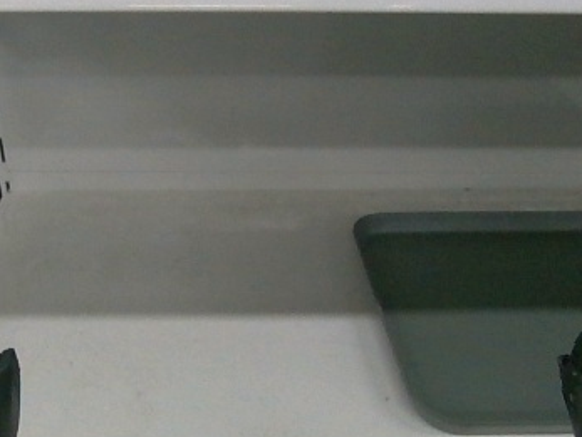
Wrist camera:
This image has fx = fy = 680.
(1) Estimate the distance between the camera and pixel (56, 169).
Solution: 26.1 inches.
(2) I need to know which of pixel (435, 7) and pixel (0, 318) is farther from the camera.
Solution: Pixel (0, 318).
(3) Which is the closer of the two, pixel (10, 394) or pixel (46, 161)?
Solution: Pixel (10, 394).
(4) Of pixel (391, 414) and pixel (359, 298), which lies nearer to the camera?
Solution: Pixel (391, 414).
(5) If you measured straight from pixel (46, 161) to pixel (435, 7) with a ruler, what would you get?
Solution: 19.9 inches.
